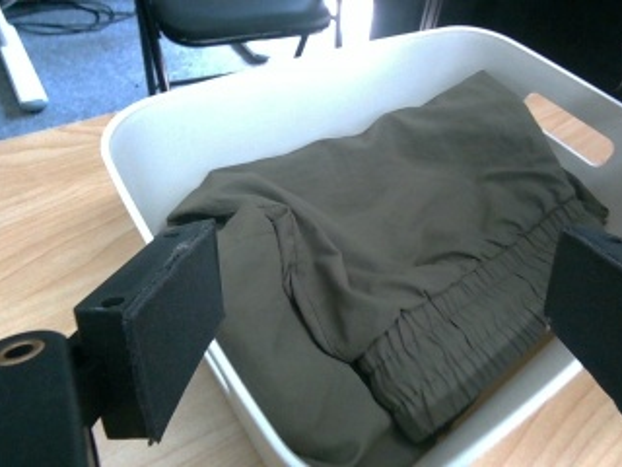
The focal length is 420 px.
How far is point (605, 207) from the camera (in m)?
0.282
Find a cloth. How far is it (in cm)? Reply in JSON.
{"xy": [416, 211], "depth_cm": 27.6}
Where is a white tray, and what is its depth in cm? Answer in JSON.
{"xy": [236, 119], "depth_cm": 23.5}
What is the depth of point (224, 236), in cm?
18.8
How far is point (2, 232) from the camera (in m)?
0.251
